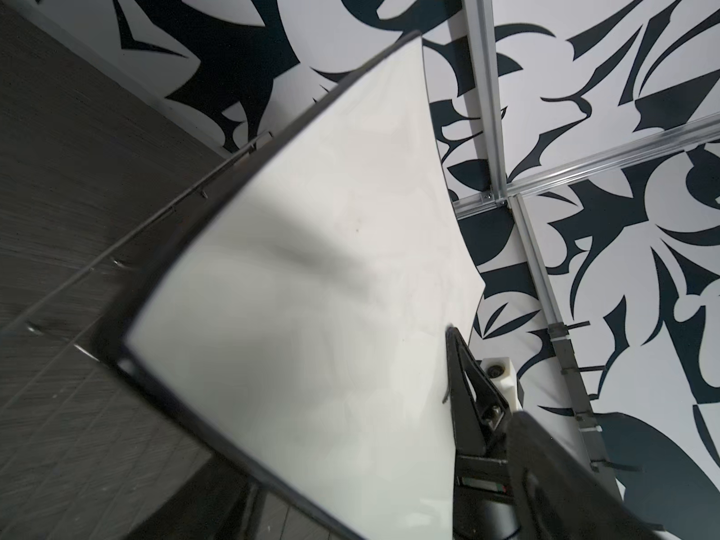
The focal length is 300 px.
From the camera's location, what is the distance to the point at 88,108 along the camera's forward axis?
0.336 m

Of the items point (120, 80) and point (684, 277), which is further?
point (684, 277)

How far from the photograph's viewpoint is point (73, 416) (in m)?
0.275

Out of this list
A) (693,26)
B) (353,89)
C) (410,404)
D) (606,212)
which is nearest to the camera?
(353,89)

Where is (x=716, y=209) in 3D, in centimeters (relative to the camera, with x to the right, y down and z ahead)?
(70.7, -11.3, 52.9)

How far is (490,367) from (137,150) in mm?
459

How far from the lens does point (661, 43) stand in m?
0.398

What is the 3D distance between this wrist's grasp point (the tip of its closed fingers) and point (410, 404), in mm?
69

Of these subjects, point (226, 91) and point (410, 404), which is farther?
point (226, 91)

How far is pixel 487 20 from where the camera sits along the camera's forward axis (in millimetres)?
337

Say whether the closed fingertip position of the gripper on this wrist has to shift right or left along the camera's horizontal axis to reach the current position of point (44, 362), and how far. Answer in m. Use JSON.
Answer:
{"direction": "left", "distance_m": 0.257}

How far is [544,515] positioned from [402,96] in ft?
0.535

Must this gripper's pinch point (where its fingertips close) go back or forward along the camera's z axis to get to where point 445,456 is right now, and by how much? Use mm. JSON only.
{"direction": "forward", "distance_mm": 99}

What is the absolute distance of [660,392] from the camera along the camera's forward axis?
0.512 metres

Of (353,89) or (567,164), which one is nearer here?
(353,89)

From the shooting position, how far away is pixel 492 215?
28.90 inches

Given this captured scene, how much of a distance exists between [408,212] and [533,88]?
0.466 meters

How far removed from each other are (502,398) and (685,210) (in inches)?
26.14

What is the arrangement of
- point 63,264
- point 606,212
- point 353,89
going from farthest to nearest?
point 606,212
point 63,264
point 353,89

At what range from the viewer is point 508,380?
0.285m

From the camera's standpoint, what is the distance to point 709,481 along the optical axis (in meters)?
0.459

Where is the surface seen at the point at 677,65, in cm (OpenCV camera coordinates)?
(51.8, -31.2, 43.2)

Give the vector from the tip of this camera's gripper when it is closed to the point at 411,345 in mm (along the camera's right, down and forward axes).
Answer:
(22, -8, 74)

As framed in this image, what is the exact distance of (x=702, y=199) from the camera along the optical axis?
0.542 m

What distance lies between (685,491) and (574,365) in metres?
0.232

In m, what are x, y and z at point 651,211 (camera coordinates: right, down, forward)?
(0.617, -0.115, 0.578)

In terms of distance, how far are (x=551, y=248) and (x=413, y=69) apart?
0.644m
